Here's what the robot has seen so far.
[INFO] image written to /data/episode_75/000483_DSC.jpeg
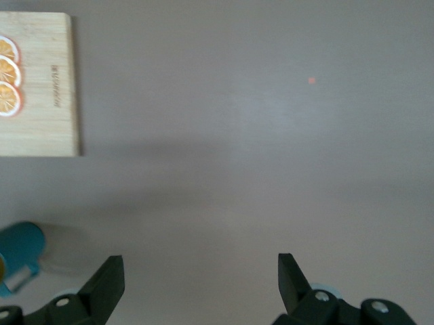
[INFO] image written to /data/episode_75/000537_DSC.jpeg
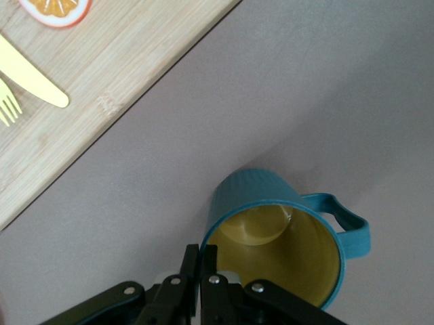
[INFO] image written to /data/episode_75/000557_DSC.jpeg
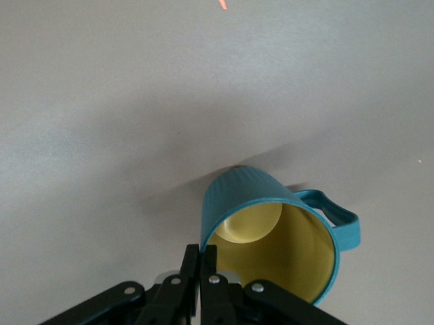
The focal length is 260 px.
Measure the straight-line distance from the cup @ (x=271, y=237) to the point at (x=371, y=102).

approx. 14.4 cm

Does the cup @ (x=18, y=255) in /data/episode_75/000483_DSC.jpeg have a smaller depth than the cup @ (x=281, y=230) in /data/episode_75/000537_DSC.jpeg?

no

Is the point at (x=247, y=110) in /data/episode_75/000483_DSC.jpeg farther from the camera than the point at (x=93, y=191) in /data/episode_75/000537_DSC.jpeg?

yes

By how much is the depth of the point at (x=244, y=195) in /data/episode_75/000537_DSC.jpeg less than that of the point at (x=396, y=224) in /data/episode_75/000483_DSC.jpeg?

33.3 cm

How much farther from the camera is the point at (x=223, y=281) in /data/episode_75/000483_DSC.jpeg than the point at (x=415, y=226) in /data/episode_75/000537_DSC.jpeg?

27.1 cm

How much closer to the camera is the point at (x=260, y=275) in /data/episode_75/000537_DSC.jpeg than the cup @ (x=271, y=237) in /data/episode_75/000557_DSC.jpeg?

3.2 cm

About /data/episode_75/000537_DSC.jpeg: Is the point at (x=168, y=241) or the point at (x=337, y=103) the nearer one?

the point at (x=337, y=103)

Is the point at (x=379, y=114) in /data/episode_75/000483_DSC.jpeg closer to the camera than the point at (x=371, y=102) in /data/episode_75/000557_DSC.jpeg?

no

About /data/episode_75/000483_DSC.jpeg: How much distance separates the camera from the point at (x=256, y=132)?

approx. 46.5 cm

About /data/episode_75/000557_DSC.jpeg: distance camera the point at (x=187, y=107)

approx. 22.2 cm

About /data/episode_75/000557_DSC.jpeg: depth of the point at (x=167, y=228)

approx. 25.2 cm

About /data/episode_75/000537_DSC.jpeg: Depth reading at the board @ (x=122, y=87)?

approx. 20.9 cm

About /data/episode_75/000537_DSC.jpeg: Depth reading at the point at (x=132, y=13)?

approx. 19.7 cm

